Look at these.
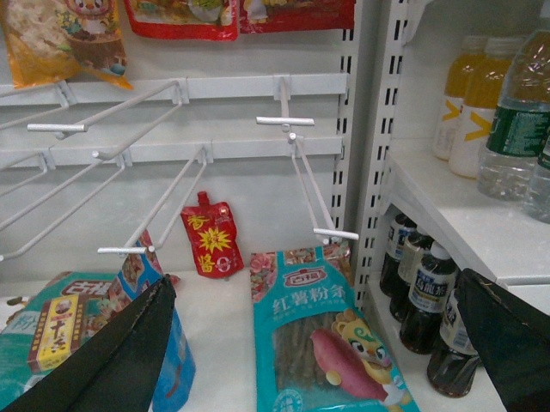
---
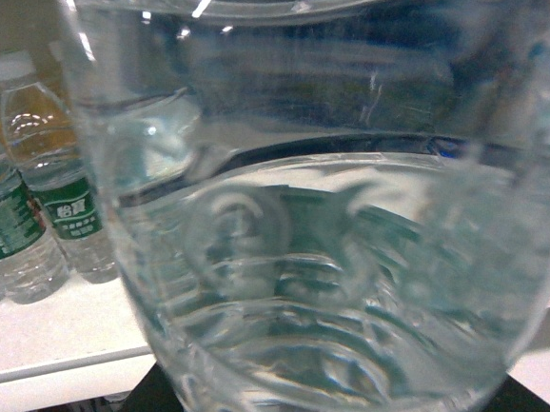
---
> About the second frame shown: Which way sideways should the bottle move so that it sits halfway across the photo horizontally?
right
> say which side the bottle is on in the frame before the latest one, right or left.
right
